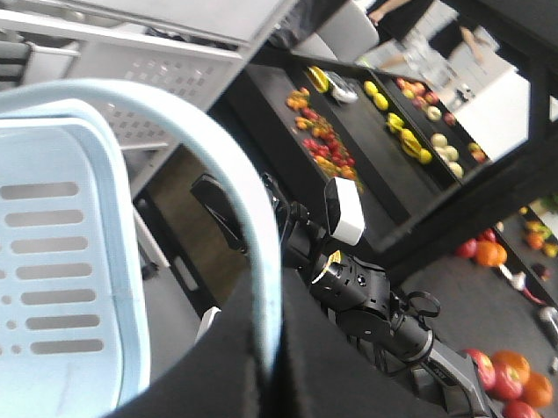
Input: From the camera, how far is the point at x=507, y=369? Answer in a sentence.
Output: The range from the camera to the point at x=507, y=369 is 1.275 m.
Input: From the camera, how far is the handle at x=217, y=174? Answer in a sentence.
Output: The range from the camera to the handle at x=217, y=174 is 0.096 m.
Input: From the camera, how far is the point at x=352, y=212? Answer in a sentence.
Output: The range from the camera to the point at x=352, y=212 is 0.434 m.
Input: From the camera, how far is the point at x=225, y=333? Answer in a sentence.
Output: The range from the camera to the point at x=225, y=333 is 0.084 m.
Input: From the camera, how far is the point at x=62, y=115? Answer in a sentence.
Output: The range from the camera to the point at x=62, y=115 is 0.230 m.
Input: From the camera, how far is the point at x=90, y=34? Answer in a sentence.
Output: The range from the camera to the point at x=90, y=34 is 0.695 m.
